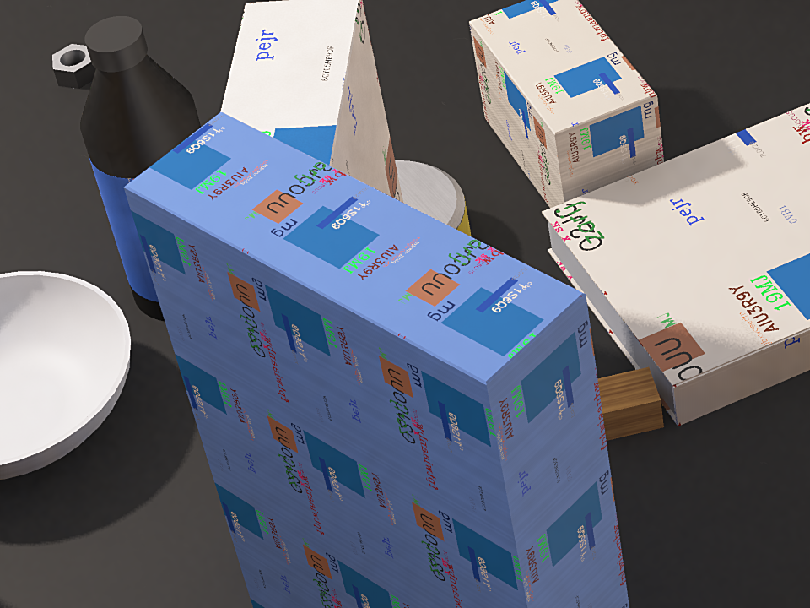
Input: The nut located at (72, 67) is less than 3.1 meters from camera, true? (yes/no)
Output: yes
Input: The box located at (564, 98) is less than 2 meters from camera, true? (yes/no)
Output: yes
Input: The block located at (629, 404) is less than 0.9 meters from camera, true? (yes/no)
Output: no
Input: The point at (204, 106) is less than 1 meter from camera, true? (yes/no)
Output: no
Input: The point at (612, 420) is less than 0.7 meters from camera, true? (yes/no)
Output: no
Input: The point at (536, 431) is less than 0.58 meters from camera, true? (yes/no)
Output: no
